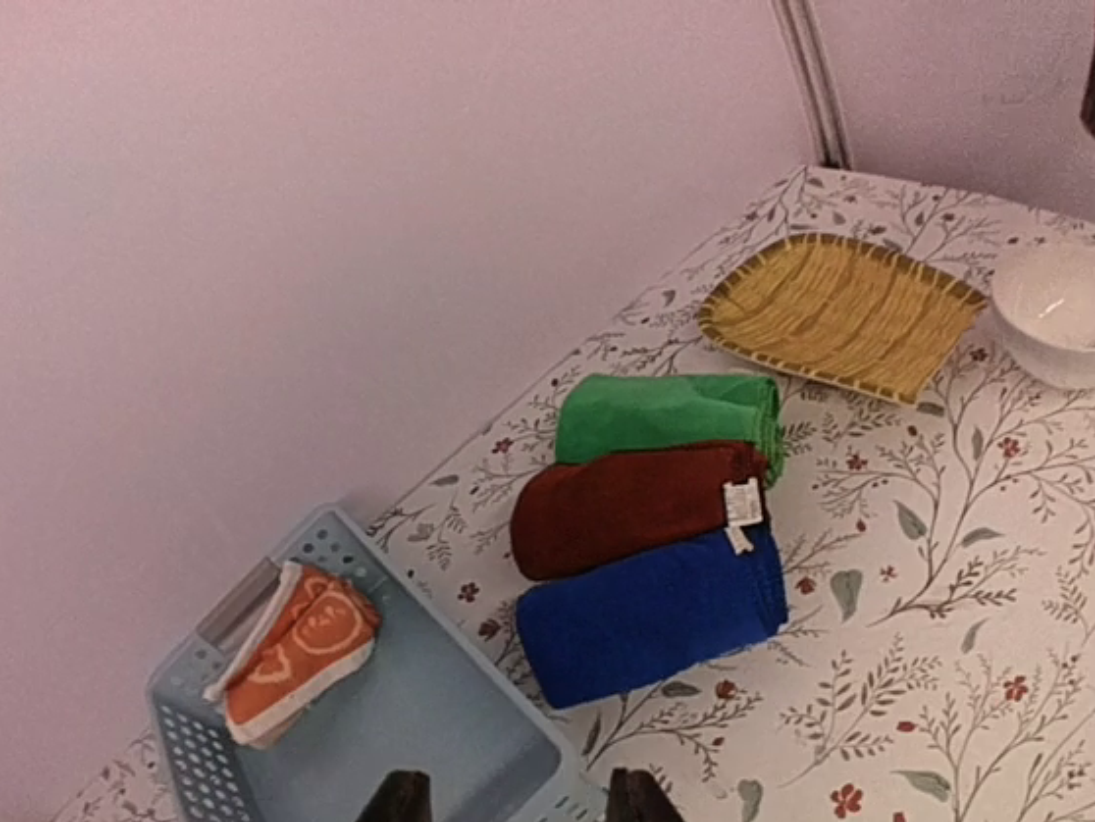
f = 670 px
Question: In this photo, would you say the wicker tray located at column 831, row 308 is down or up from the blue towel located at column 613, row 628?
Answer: up

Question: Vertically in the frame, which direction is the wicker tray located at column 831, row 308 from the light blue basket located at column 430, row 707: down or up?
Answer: up

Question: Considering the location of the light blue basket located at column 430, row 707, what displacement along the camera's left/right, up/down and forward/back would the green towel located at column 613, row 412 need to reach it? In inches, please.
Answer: 4.7 to the left, then 7.6 down, then 1.3 back

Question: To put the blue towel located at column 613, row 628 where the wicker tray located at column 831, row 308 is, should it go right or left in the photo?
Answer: right

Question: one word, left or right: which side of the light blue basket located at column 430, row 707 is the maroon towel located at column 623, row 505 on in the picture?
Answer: right

